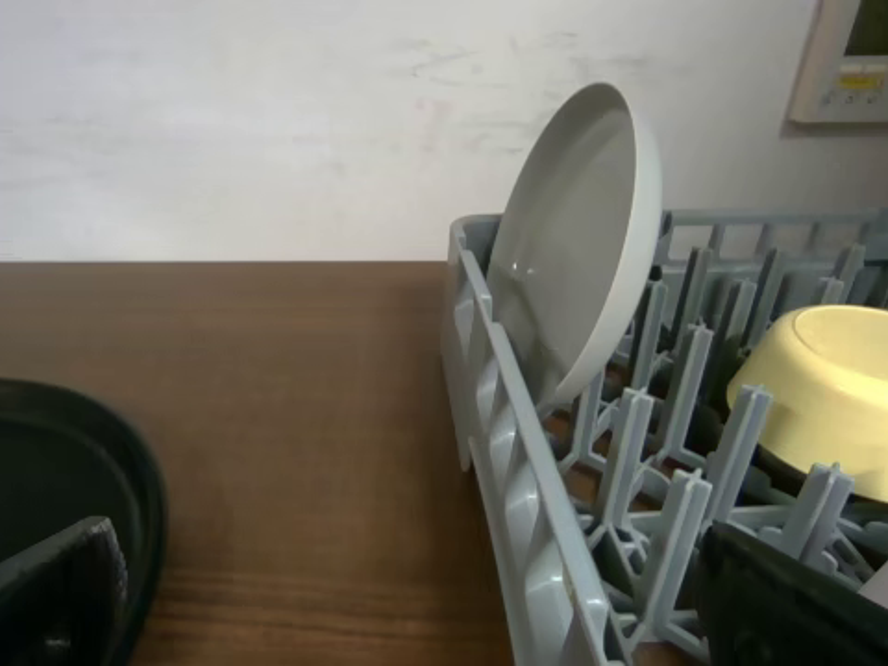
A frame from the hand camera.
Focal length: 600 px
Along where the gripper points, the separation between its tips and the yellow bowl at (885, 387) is 15.2 cm.
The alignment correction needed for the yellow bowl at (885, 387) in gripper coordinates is 20.5 cm to the right and 5.7 cm down.
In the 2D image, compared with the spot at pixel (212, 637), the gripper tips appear higher.
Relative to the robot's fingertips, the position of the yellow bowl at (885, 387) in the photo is higher.
